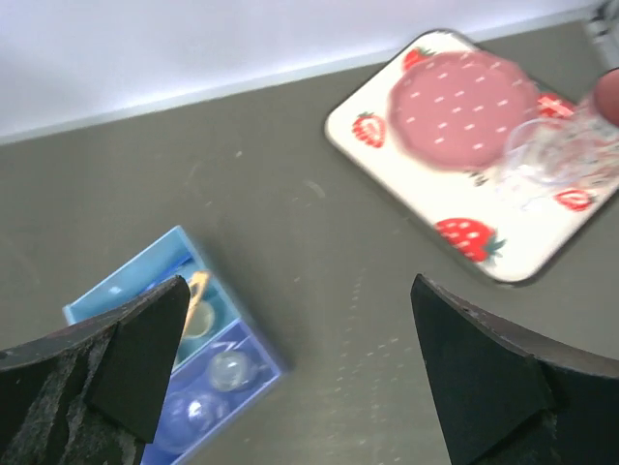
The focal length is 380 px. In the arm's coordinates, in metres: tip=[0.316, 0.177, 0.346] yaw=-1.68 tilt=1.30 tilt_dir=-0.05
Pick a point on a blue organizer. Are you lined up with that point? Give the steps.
Blue organizer: pixel (172, 254)
Where the gripper would land, going straight down: (356, 365)
Gap right in the picture ≈ -0.236 m
Gap up in the picture ≈ 0.140 m
Picture right, in the arm's axes = (cos(yaw), sin(yaw)) = (cos(-1.68), sin(-1.68)) = (-0.109, -0.994)
Picture up, in the arm's axes = (-sin(yaw), cos(yaw)) = (0.994, -0.109)
Move = gap right * picture right + gap up * picture up = -0.236 * (-0.109, -0.994) + 0.140 * (0.994, -0.109) = (0.165, 0.219) m
Goal = tip + move = (0.316, 0.177) + (0.165, 0.219) = (0.481, 0.396) m
Length of the move = sqrt(0.165^2 + 0.219^2) = 0.274 m
Lined up (within 0.02 m)? 0.274 >= 0.02, so no
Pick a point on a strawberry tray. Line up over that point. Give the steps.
Strawberry tray: pixel (506, 244)
Where the gripper would land, going straight down: (356, 365)
Gap right in the picture ≈ 0.190 m
Gap up in the picture ≈ 0.136 m
Picture right, in the arm's axes = (cos(yaw), sin(yaw)) = (cos(-1.68), sin(-1.68)) = (-0.109, -0.994)
Picture up, in the arm's axes = (-sin(yaw), cos(yaw)) = (0.994, -0.109)
Move = gap right * picture right + gap up * picture up = 0.190 * (-0.109, -0.994) + 0.136 * (0.994, -0.109) = (0.114, -0.204) m
Goal = tip + move = (0.316, 0.177) + (0.114, -0.204) = (0.430, -0.027) m
Length of the move = sqrt(0.114^2 + (-0.204)^2) = 0.234 m
Lined up before the move (within 0.02 m)? 0.234 >= 0.02, so no
